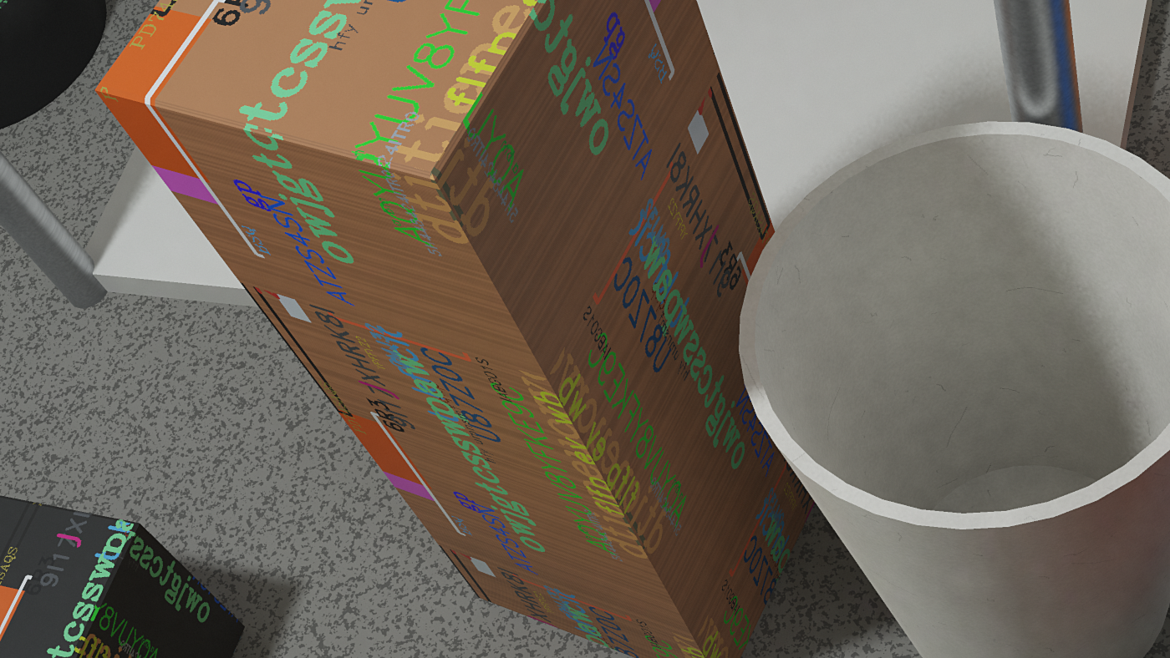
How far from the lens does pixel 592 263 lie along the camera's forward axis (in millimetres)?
328

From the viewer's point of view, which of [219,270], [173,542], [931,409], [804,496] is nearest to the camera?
[931,409]

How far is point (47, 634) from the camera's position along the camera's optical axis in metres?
0.425

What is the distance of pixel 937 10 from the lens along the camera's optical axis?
20.39 inches

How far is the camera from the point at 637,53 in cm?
32.2

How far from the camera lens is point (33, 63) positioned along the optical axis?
0.601 m

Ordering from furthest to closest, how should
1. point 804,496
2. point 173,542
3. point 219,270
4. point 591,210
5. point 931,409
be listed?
point 219,270 → point 173,542 → point 804,496 → point 931,409 → point 591,210

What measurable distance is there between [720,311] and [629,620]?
0.083 m

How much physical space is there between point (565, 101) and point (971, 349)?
14.2 centimetres

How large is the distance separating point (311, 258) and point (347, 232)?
20 millimetres

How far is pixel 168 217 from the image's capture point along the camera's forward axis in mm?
557

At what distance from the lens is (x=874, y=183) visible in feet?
1.212

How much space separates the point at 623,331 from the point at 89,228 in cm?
28.2

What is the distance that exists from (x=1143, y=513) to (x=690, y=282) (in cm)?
9.3

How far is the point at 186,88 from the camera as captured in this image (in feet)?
0.997

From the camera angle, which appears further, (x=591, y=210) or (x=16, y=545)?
(x=16, y=545)

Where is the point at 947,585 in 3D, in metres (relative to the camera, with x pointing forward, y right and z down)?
(0.349, 0.067, 0.047)

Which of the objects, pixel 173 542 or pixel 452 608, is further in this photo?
pixel 173 542

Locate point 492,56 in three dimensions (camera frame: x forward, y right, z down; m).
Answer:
(0.289, -0.014, -0.042)

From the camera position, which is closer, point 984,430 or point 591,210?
point 591,210

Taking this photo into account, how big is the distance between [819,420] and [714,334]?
2.8cm

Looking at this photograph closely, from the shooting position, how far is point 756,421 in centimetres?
41.1

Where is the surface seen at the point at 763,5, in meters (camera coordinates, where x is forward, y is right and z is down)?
(0.537, 0.051, -0.092)
